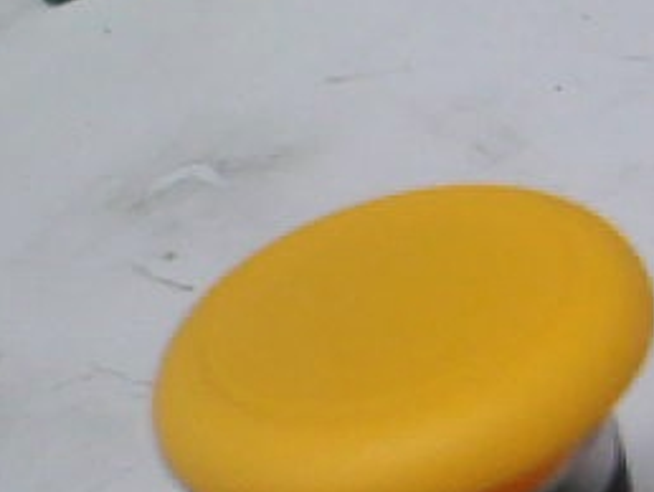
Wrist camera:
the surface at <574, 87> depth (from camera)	207 millimeters
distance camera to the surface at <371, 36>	225 millimeters
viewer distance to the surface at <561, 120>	203 millimeters
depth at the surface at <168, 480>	178 millimeters
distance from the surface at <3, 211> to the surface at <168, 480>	63 millimeters
